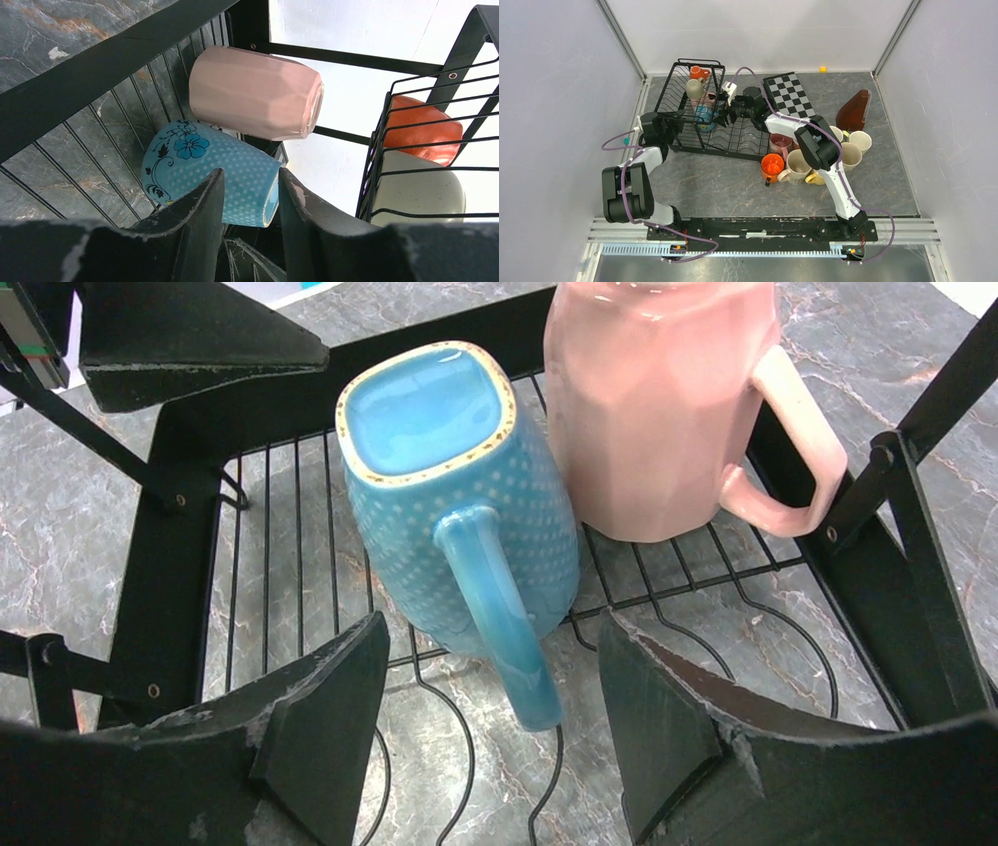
Depth of the pink mug at pixel column 659, row 411 from the viewer?
[1] 271 millimetres
[2] 162 millimetres
[2] 162 millimetres
camera to the blue dotted mug at pixel column 454, row 494 distance pls
[1] 122 millimetres
[2] 16 millimetres
[3] 62 millimetres
[4] 32 millimetres
[1] 122 millimetres
i need the depth for the spot at pixel column 103, row 571
[1] 72 millimetres
[2] 632 millimetres
[3] 307 millimetres
[4] 149 millimetres
[3] 307 millimetres
How much distance separates the camera from the spot at pixel column 580, row 312?
[1] 78 millimetres
[2] 156 millimetres
[2] 156 millimetres
Quick one: depth of the spot at pixel column 198, row 347?
[1] 1493 millimetres
[2] 175 millimetres
[3] 731 millimetres
[4] 358 millimetres
[2] 175 millimetres
I need the actual distance from the blue dotted mug at pixel column 454, row 494 to the pink mug at pixel column 659, row 411, not the on-screen one.
[1] 81 millimetres
[2] 170 millimetres
[1] 81 millimetres
